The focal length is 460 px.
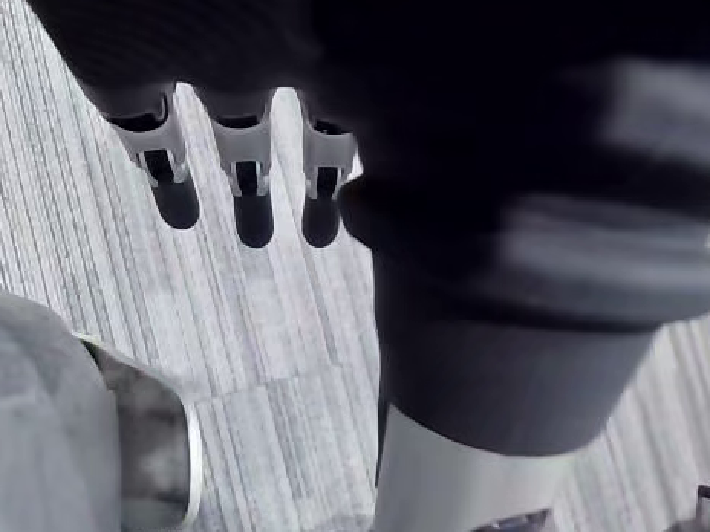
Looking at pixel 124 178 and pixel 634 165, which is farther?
pixel 124 178

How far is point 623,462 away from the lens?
72.6cm

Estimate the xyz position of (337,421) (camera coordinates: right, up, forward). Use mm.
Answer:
(-18, -161, 465)

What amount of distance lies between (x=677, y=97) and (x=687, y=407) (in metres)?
1.054

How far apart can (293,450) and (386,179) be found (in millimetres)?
421

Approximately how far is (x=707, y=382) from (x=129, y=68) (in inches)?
45.81

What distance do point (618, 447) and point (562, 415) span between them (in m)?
0.817

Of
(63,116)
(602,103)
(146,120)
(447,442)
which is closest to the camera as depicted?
(602,103)

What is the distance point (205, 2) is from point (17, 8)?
0.472m

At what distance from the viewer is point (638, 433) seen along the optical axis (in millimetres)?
767

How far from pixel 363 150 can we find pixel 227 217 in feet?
1.355

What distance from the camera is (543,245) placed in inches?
2.12

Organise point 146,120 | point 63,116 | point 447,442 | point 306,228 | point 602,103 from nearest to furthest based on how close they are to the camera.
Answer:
point 602,103
point 447,442
point 146,120
point 306,228
point 63,116

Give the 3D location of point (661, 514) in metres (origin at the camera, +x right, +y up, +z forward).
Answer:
(0.514, -0.417, 0.753)

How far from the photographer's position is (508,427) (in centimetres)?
6.4

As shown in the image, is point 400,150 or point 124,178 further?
point 124,178

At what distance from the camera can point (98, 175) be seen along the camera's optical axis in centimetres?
40.3

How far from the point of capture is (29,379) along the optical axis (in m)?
0.148

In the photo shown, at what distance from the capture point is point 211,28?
0.213 ft

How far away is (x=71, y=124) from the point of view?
15.82 inches

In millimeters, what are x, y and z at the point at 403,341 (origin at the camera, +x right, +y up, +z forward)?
(7, -11, 66)

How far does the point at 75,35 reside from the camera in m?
0.072

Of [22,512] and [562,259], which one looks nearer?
[562,259]
